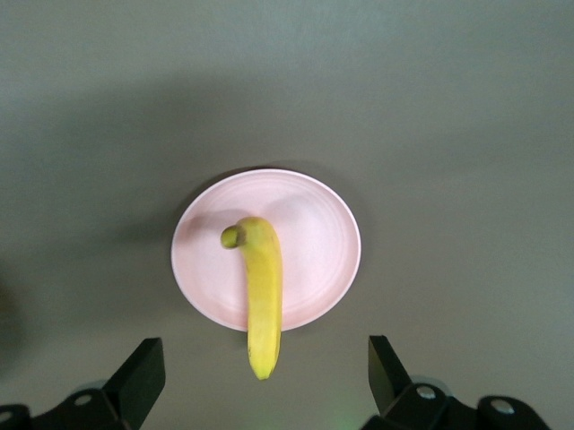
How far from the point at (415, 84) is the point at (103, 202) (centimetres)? 32.5 cm
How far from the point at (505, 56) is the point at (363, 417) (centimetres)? 50.8 cm
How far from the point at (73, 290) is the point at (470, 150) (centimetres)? 45.5 cm
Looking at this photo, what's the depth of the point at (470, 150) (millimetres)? 363 mm
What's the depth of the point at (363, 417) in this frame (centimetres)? 52.5 cm
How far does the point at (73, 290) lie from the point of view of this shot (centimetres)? 38.1 cm
